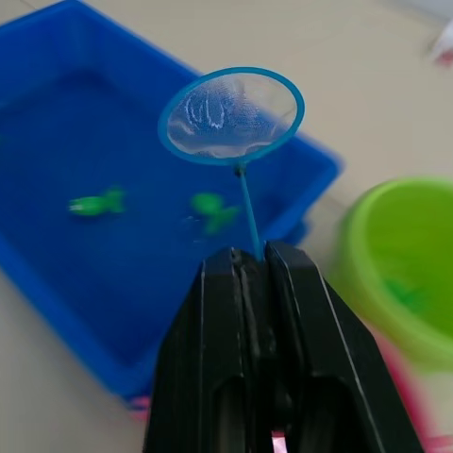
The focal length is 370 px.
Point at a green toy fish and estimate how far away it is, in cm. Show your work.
Pixel: (110, 202)
Endpoints: (69, 205), (122, 199)
Size in pixels = √((122 - 69)² + (205 - 199)²) = 53 px
True size ≈ 4.0 cm
Depth = focal length × true size / size in pixels = 370 × 4.0 / 53 = 27.9 cm
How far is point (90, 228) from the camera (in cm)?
28.2
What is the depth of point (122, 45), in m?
0.339
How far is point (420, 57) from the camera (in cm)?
47.2
